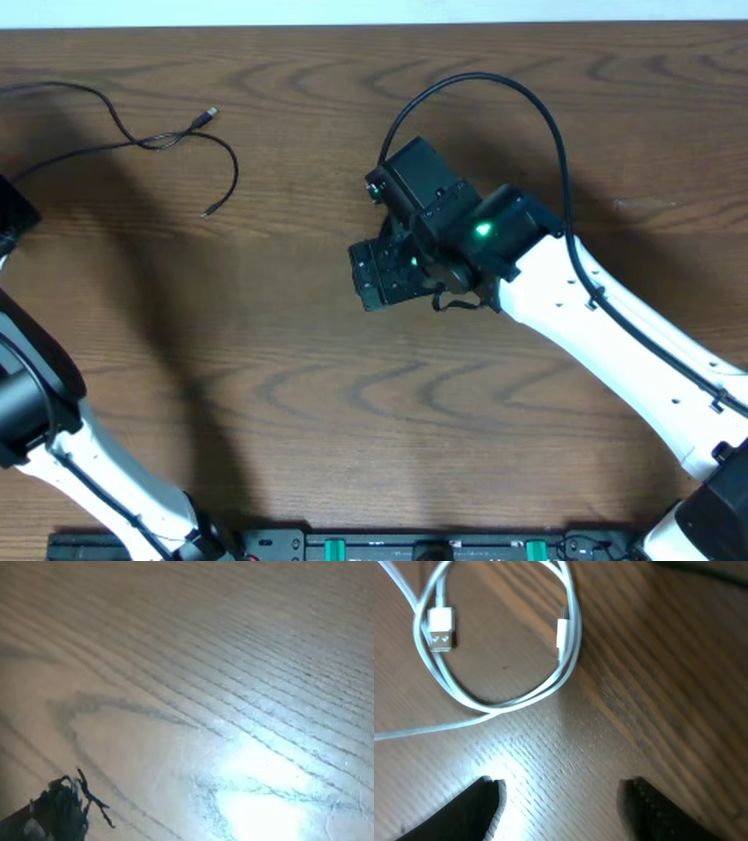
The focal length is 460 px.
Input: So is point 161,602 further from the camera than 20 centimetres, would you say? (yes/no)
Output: yes
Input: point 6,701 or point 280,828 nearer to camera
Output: point 280,828
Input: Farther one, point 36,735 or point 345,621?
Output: point 36,735
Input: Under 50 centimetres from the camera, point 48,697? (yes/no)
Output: yes
